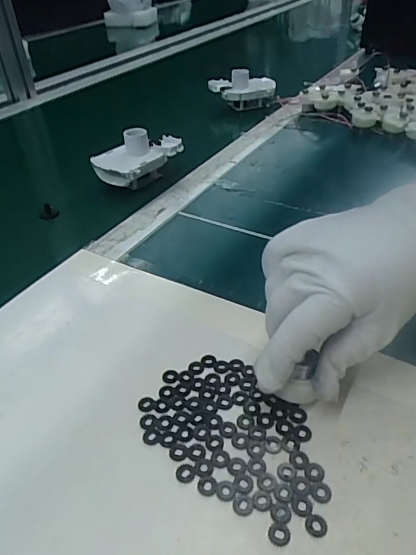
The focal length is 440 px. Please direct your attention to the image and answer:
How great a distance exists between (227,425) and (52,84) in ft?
2.672

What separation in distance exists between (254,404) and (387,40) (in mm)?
1008

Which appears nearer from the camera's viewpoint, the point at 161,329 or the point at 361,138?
the point at 161,329

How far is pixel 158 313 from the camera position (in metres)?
0.350

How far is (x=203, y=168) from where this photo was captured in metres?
0.539

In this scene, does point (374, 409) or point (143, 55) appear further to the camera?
point (143, 55)

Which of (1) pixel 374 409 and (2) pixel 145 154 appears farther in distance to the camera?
(2) pixel 145 154

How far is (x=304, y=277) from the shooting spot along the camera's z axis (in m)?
0.253

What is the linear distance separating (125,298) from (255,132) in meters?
0.361

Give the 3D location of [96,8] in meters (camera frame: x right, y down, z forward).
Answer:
(-0.317, -0.768, 1.257)

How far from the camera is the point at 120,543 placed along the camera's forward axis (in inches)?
8.71

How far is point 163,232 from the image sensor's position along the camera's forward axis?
0.439 metres

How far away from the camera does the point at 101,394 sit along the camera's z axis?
0.291 metres

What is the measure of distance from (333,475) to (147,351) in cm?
14.8

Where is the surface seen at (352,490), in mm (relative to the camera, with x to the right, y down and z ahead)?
(76, 112, 233)

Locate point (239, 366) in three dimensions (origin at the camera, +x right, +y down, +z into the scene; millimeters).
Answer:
(22, 61, 300)

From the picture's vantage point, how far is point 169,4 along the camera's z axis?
4.980 feet

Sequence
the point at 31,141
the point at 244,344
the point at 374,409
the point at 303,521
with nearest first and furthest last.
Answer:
1. the point at 303,521
2. the point at 374,409
3. the point at 244,344
4. the point at 31,141

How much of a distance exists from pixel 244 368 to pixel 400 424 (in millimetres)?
100

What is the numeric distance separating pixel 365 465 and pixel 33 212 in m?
0.844

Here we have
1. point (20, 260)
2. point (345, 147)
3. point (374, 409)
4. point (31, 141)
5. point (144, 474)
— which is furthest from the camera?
point (20, 260)

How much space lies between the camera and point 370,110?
591 mm

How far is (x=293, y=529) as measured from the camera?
220 millimetres
